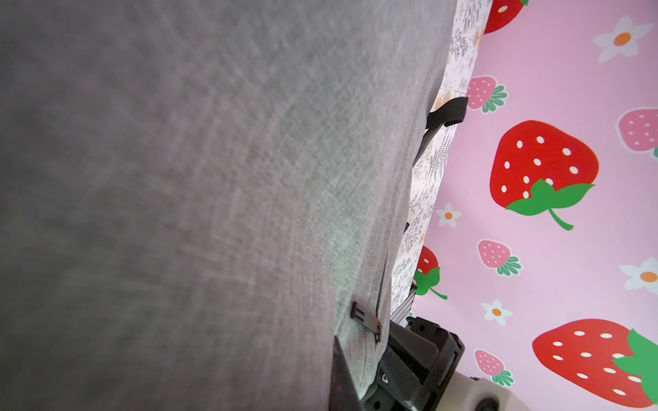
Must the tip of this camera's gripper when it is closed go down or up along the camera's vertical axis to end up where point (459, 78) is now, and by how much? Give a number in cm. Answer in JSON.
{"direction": "up", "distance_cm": 29.1}

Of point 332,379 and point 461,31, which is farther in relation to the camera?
point 461,31

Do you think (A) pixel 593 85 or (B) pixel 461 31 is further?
(A) pixel 593 85

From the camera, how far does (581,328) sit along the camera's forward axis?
0.49 meters

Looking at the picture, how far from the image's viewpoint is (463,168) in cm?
58.6

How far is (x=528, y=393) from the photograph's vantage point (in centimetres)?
57.8

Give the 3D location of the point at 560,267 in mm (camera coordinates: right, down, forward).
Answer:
(517, 112, 494)

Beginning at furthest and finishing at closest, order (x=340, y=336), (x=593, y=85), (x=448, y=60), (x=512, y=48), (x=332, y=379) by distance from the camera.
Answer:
(x=512, y=48), (x=593, y=85), (x=448, y=60), (x=340, y=336), (x=332, y=379)

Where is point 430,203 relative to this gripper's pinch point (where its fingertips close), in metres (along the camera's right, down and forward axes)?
(0.266, -0.069, 0.467)

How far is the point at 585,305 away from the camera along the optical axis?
18.83 inches

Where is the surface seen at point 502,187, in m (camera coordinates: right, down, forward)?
(0.428, -0.054, 0.541)

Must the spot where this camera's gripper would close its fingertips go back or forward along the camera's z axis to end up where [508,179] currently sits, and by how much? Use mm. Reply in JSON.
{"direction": "forward", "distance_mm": 436}

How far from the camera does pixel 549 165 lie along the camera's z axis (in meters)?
0.48

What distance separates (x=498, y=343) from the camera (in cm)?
60.0

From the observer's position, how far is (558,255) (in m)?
0.49

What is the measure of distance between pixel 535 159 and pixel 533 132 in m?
0.06

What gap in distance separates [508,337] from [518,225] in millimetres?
274

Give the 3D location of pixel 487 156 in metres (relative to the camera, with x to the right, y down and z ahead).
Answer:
(0.400, -0.127, 0.551)

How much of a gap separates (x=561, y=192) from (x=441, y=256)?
28.5cm

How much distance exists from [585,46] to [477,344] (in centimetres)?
67.1

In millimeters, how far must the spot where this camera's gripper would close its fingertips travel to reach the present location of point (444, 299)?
704

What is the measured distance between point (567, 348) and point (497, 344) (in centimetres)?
13.2

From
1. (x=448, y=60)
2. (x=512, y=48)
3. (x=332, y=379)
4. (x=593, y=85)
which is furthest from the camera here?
(x=512, y=48)

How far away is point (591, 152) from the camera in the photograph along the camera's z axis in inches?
17.41

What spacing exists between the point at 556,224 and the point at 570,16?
37.7cm

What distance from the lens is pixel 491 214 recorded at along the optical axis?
56.3 centimetres

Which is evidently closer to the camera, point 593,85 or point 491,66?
point 593,85
